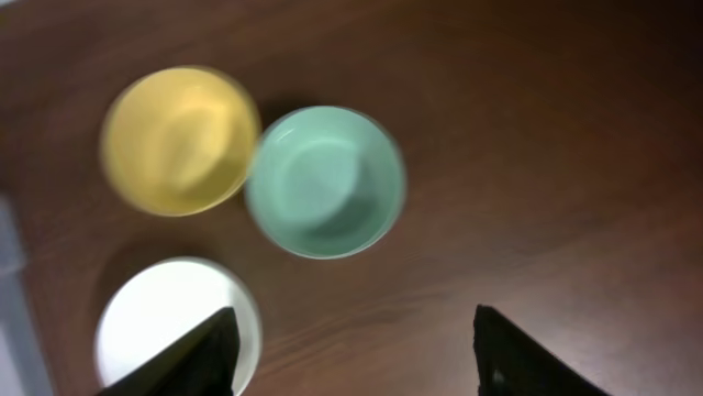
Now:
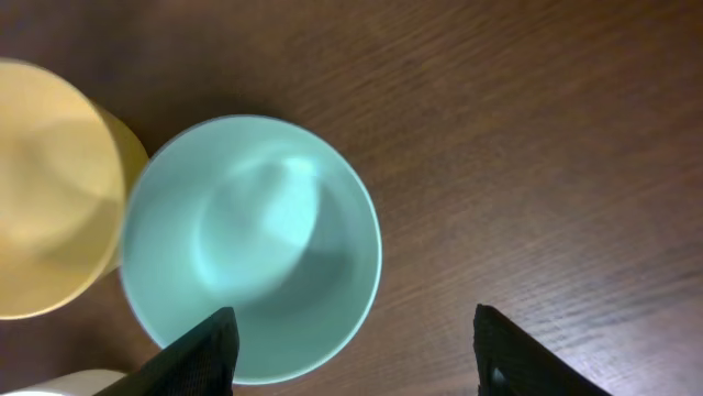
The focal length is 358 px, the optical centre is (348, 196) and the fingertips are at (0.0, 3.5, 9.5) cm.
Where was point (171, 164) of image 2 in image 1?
[284, 130]
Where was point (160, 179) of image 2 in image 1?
[276, 139]
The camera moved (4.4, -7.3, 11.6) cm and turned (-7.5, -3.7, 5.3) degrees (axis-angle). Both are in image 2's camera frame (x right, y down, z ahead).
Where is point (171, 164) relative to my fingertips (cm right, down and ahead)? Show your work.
Same point in image 1: (284, 130)
Lens distortion: small
Without the rotation = (284, 130) rotated by (7.5, 3.7, -5.3) degrees = (298, 86)
Disparity in x = 298 − 171 = 127 px
Pixels from centre = 298 − 348 = -50 px
Depth = (focal length × move right − pixels from centre × move ahead) / disparity = (358 × 4.4 − (-50) × 11.6) / 127 = (1575.2 − (-580)) / 127 = 2155.2 / 127 = 17.0 cm
Right of the camera = (x − centre x) × depth / focal length = (171 − 348) × 17.0 / 358 = -8.4 cm
Down from the camera = (y − centre y) × depth / focal length = (164 − 196) × 17.0 / 358 = -1.5 cm
From the fingertips = (right, down, depth) − fingertips = (-8.4, -1.5, 17.0) − (0.0, 3.5, 9.5) = (-8.4, -5.0, 7.5) cm
Would the fingertips close on that exact spot? no
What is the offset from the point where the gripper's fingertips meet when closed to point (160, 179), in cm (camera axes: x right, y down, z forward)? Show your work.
Same point in image 1: (276, 139)
Lens distortion: small
Without the rotation = (276, 139) rotated by (7.5, 3.7, -5.3) degrees = (291, 97)
Disparity in x = 291 − 160 = 131 px
Pixels from centre = 291 − 348 = -57 px
Depth = (focal length × move right − pixels from centre × move ahead) / disparity = (358 × 4.4 − (-57) × 11.6) / 131 = (1575.2 − (-661.2)) / 131 = 2236.4 / 131 = 17.1 cm
Right of the camera = (x − centre x) × depth / focal length = (160 − 348) × 17.1 / 358 = -9.0 cm
Down from the camera = (y − centre y) × depth / focal length = (179 − 196) × 17.1 / 358 = -0.8 cm
From the fingertips = (right, down, depth) − fingertips = (-9.0, -0.8, 17.1) − (0.0, 3.5, 9.5) = (-9.0, -4.3, 7.6) cm
Would the fingertips close on that exact spot? no
